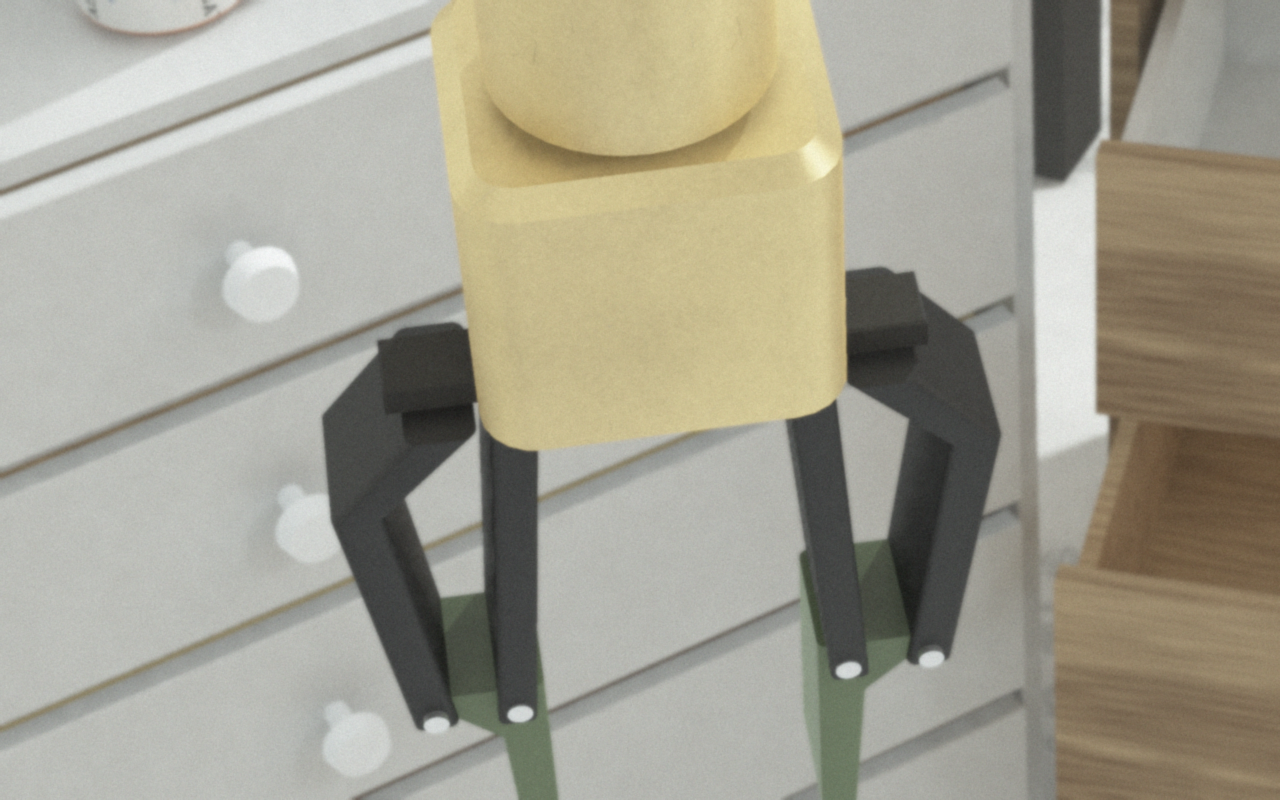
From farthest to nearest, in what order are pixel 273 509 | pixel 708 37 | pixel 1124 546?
1. pixel 1124 546
2. pixel 273 509
3. pixel 708 37

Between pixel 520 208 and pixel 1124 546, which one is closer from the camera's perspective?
pixel 520 208

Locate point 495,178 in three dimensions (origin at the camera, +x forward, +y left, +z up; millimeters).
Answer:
(519, 21, 33)

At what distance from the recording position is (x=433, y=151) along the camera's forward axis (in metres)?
1.283

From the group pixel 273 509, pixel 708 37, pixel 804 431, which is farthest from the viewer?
pixel 273 509

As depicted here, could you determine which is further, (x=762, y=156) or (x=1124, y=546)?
(x=1124, y=546)

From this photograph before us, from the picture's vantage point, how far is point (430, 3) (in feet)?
4.129

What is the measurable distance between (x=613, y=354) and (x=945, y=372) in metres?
0.070

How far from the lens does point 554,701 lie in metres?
1.488

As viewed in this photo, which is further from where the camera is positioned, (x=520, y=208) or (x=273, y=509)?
(x=273, y=509)

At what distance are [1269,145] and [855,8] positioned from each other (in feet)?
1.127

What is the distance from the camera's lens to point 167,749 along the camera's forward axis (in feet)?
4.570

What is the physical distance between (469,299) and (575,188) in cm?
3.0

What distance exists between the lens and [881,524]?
1524 mm

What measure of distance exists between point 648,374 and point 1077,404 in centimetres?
145.6

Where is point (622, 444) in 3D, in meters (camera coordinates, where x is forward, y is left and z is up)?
(1.418, 0.007, -0.018)

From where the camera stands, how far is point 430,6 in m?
1.259

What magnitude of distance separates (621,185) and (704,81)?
2.1cm

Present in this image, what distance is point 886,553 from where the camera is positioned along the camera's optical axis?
2.097 feet

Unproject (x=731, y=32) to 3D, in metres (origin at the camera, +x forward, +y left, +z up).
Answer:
(0.508, -0.013, 0.053)

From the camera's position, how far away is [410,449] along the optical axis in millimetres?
571

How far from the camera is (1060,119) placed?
2.094 meters

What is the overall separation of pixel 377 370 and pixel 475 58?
0.072 m
